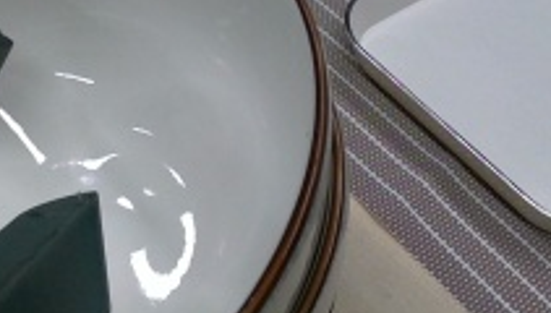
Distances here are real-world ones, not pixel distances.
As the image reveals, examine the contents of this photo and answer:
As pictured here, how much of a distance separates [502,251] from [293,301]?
14.5 centimetres

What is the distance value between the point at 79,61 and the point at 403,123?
5.69 inches

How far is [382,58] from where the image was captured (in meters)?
0.266

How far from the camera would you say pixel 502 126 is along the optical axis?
243mm

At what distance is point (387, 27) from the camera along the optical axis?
27.8 cm

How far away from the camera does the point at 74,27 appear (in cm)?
14.2

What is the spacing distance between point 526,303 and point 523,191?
0.136ft

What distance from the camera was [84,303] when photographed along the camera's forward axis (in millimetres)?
80

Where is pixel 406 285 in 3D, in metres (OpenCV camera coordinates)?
(0.048, 0.047, 0.203)

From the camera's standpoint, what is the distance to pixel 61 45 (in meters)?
0.145

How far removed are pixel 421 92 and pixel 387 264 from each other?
0.281 feet

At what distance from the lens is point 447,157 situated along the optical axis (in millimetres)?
235

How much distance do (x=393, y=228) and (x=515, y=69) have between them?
0.106 meters

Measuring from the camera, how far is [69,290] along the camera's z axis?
7.7 cm

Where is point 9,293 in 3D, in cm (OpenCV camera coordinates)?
(-3.0, 1.6, 6.5)

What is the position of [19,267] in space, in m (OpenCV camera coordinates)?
(-0.030, 0.013, 0.068)

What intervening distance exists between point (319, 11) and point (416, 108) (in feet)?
0.268

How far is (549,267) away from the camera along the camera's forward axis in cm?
20.7
